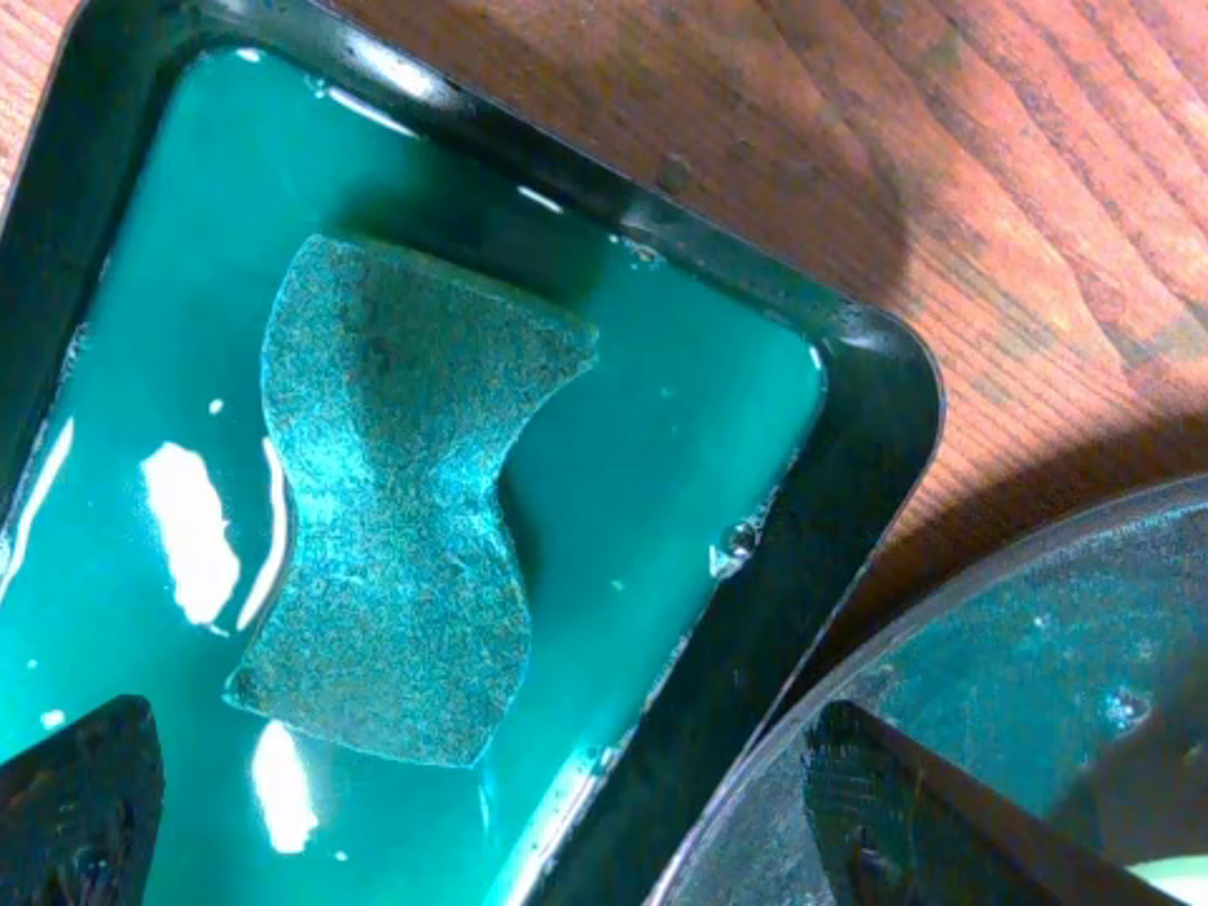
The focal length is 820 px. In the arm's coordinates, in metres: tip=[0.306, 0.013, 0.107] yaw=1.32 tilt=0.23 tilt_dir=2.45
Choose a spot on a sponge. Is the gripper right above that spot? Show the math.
Sponge: pixel (403, 492)
Spot straight below the gripper: (439, 501)
Gap right in the image ≈ -0.008 m
Gap up in the image ≈ 0.002 m
Image right, in the arm's axes = (cos(yaw), sin(yaw)) = (cos(1.32), sin(1.32)) = (0.248, 0.969)
Image up, in the arm's axes = (-sin(yaw), cos(yaw)) = (-0.969, 0.248)
Move = gap right × image right + gap up × image up = -0.008 × (0.248, 0.969) + 0.002 × (-0.969, 0.248) = (-0.004, -0.007) m
New position = tip + move = (0.306, 0.013) + (-0.004, -0.007) = (0.302, 0.006) m
Length of the move = √((-0.004)² + (-0.007)²) = 0.008 m
Lined up (within 0.02 m)? 0.008 < 0.02, so yes
